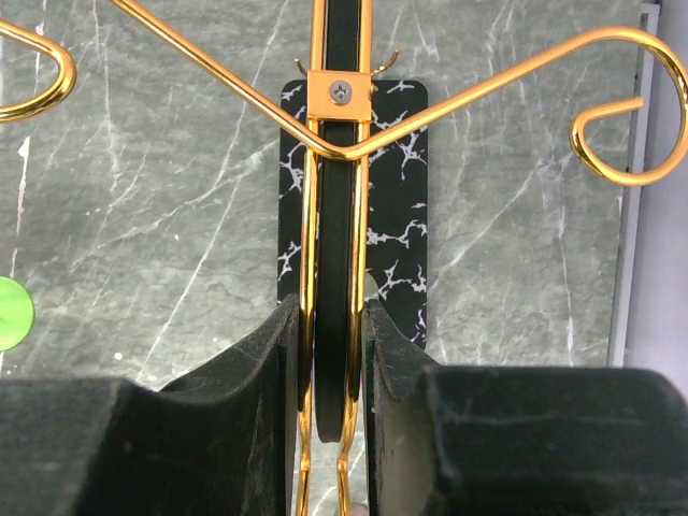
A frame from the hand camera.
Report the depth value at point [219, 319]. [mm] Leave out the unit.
416
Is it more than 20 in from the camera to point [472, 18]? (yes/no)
No
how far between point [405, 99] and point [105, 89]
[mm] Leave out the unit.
300
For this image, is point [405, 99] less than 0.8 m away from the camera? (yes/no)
Yes
